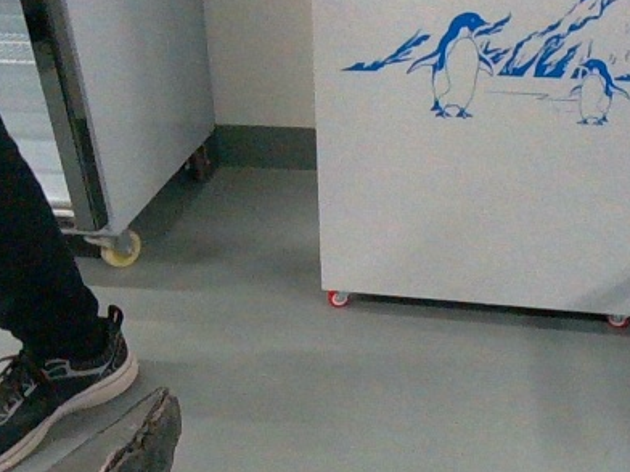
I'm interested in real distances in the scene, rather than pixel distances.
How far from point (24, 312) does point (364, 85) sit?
1.744ft

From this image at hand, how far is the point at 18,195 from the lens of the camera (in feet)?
2.637

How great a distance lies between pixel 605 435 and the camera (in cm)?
79.1

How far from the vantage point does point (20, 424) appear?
0.877m

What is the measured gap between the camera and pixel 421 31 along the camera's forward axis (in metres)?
0.827

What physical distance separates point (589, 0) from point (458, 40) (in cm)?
16.1

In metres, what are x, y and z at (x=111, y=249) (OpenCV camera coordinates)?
(-0.361, 0.026, 1.184)

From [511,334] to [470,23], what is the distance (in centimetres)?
46.4

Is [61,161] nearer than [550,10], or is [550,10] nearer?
[550,10]

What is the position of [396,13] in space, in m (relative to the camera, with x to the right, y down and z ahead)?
(0.104, -0.281, 0.825)

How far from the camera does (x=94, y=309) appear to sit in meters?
0.907

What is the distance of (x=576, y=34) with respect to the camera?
780 millimetres

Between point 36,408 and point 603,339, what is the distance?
0.833m

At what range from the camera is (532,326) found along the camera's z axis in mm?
985

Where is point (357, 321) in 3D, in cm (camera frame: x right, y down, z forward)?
(6.8, 13.7, 101.4)

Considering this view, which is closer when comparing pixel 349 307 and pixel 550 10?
pixel 550 10

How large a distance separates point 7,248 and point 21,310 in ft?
0.302

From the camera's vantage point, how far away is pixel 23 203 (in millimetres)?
807

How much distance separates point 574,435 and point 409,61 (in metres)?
0.535

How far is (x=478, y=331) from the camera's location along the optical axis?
38.58 inches
